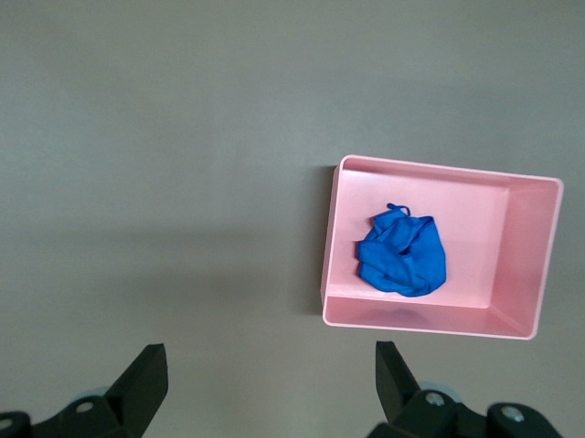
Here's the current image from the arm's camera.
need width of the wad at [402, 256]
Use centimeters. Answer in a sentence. Width-wise, the wad at [402, 256] comes in at 15 cm.
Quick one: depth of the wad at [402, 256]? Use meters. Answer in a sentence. From the viewpoint of this photo, the wad at [402, 256] is 0.57 m away.
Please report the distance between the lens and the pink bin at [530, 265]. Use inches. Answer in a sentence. From the lens, the pink bin at [530, 265] is about 21 in away.
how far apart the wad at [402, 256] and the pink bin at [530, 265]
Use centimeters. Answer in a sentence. The Euclidean distance from the wad at [402, 256] to the pink bin at [530, 265] measures 19 cm.
